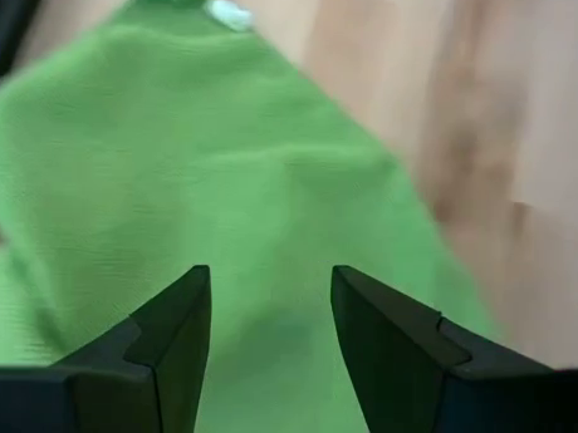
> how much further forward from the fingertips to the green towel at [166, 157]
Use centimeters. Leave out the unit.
10.0
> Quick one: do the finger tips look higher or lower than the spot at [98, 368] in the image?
higher
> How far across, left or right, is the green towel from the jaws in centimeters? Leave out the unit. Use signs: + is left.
4.5
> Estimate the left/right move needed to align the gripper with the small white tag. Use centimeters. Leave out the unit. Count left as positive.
1.4
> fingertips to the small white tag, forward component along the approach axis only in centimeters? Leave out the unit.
14.3
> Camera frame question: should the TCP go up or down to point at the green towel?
up
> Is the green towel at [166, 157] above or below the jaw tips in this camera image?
above
